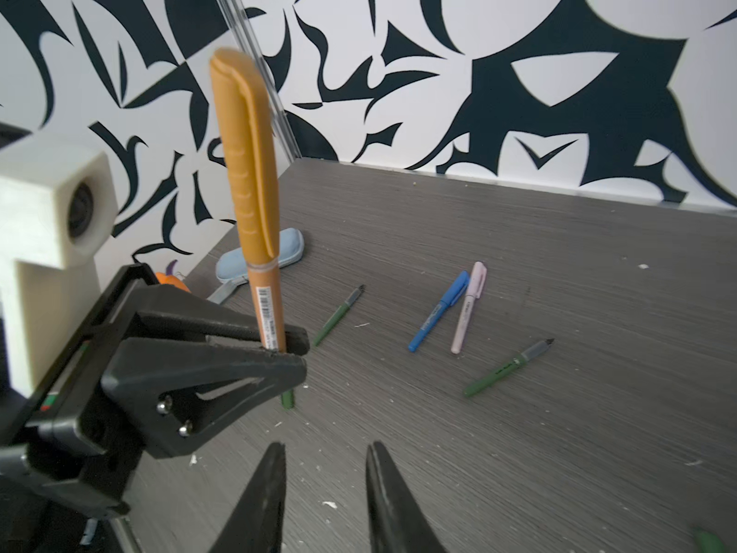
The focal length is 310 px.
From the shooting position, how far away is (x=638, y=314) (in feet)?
1.292

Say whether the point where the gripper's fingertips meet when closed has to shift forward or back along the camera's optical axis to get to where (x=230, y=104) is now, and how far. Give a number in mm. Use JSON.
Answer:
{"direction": "back", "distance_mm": 22}

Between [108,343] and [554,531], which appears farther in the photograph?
[554,531]

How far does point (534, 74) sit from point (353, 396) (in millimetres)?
492

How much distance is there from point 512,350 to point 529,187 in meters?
0.291

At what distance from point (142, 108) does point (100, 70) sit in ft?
0.250

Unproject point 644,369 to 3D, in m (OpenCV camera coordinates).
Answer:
(0.282, 0.090, 0.358)

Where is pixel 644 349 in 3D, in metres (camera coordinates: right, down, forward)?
(0.291, 0.073, 0.370)

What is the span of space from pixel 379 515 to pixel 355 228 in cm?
55.6

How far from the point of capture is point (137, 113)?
0.540m

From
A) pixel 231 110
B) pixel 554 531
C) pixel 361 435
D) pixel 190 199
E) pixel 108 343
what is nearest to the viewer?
pixel 231 110

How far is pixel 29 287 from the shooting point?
0.084 metres

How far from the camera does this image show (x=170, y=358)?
114 mm

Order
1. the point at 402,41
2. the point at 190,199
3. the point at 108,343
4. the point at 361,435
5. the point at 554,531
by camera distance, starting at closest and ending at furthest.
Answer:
the point at 108,343 → the point at 554,531 → the point at 361,435 → the point at 402,41 → the point at 190,199

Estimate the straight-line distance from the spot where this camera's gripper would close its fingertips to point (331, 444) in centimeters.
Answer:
31.9

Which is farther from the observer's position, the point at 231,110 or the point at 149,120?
the point at 149,120

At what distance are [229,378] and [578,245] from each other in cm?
49.2

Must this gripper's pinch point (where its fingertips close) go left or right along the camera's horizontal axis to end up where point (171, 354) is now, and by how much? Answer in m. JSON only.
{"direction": "left", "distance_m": 0.068}

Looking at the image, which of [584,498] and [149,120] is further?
[149,120]

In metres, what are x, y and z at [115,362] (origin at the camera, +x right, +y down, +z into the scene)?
(-0.095, 0.030, 0.105)

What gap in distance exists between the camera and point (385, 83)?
59.5 centimetres

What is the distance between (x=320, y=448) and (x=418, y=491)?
12.0cm

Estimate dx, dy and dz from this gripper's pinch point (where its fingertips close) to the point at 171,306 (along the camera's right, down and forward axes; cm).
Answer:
(-8.1, -3.8, 4.0)

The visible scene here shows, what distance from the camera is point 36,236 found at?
2.98 inches

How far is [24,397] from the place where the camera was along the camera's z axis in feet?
0.351

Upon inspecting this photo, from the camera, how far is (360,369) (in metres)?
0.427

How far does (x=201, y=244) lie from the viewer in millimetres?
719
